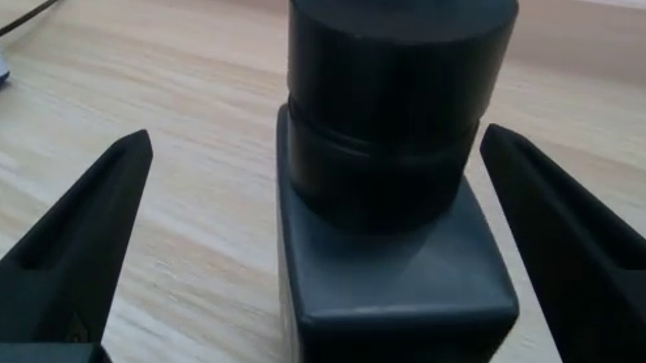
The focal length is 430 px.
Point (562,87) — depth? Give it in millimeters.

The depth is 294 mm.

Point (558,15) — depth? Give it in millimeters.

The depth is 364 mm.

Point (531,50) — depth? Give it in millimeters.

The depth is 325 mm.

